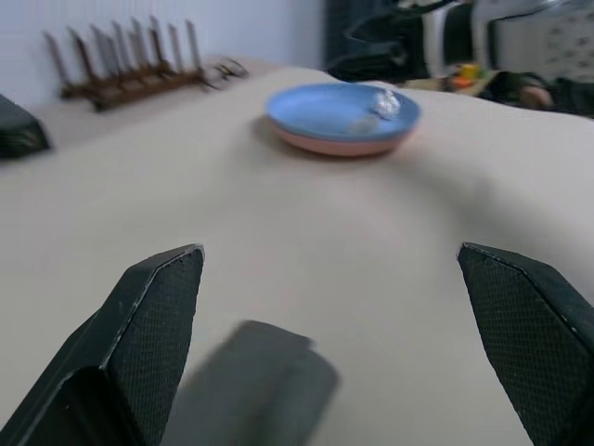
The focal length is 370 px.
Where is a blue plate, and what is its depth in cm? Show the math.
Location: (320, 111)
Edge pixels: (267, 112), (419, 112)
Span in the image = 419 - 267 = 152 px
Real span ≈ 18.8 cm
Depth = focal length · real span / span in the image = 370 · 18.8 / 152 = 45.8 cm
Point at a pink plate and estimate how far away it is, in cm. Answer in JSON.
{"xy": [320, 146], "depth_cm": 39.6}
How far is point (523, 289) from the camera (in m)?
0.073
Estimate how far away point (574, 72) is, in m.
0.252
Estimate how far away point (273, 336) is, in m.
0.217
